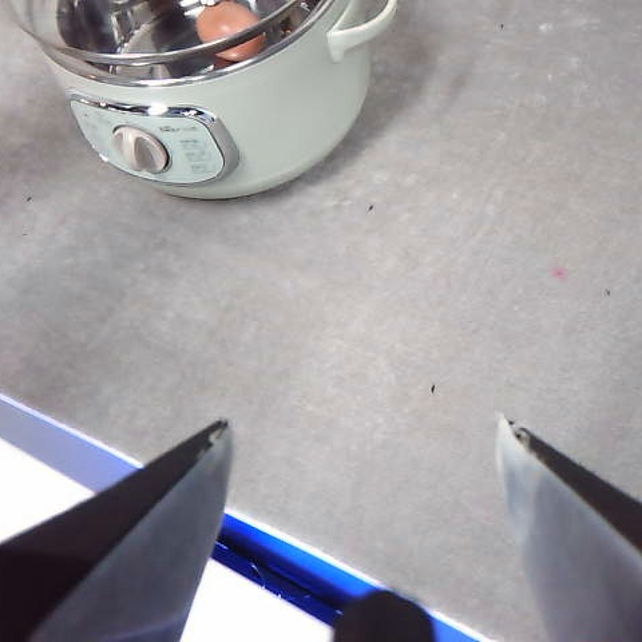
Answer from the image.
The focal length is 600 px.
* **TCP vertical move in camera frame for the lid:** Up
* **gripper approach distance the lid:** 38.8 cm
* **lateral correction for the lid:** Left
